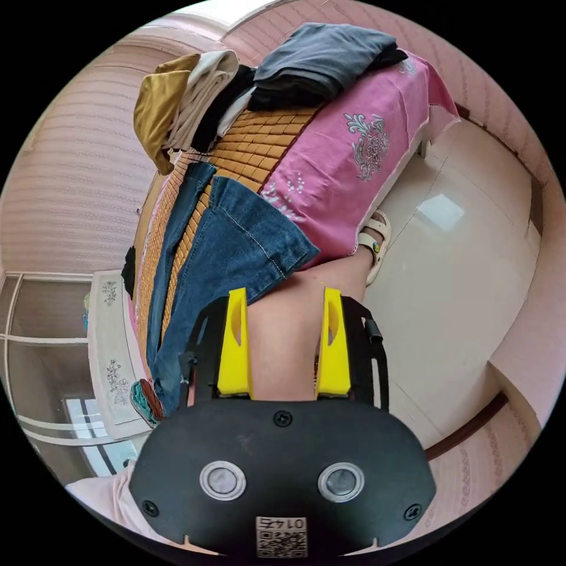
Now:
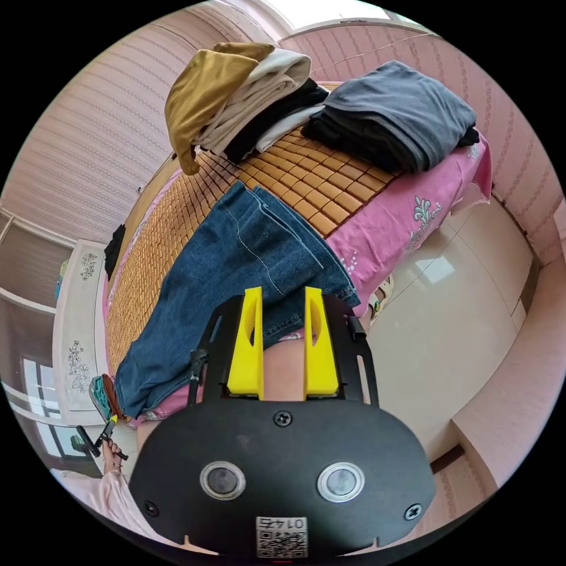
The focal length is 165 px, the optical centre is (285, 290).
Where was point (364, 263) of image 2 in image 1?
[311, 181]
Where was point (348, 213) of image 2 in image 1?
[285, 147]
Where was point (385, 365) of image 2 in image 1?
[402, 310]
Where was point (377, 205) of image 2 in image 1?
[308, 132]
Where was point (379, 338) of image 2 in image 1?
[390, 282]
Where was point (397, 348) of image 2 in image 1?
[411, 289]
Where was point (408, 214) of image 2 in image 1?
[342, 129]
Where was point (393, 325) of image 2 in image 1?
[401, 266]
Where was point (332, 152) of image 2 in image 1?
[272, 113]
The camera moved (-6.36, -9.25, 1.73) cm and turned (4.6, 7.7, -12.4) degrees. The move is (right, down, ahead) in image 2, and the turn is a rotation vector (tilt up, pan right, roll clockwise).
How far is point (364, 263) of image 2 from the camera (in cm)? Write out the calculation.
Match in image 1: (311, 181)
Lens distortion: too large to triangulate
Depth by eye: about 19.9 cm
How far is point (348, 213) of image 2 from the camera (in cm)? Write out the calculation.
Match in image 1: (285, 147)
Lens distortion: too large to triangulate
Depth by eye: about 19.1 cm
